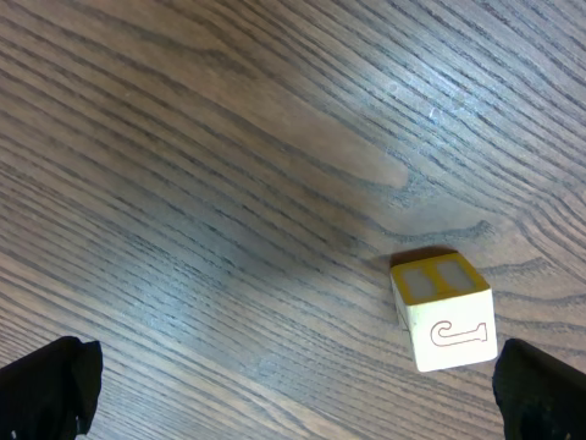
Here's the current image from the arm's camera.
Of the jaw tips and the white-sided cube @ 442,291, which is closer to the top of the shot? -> The white-sided cube @ 442,291 is nearer the top of the shot than the jaw tips.
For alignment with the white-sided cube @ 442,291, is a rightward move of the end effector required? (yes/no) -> yes
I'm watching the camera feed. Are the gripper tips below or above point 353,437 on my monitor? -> The gripper tips appear above point 353,437 in the picture.
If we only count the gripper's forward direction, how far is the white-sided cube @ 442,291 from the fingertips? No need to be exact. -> Roughly 5 cm ahead of the tips.
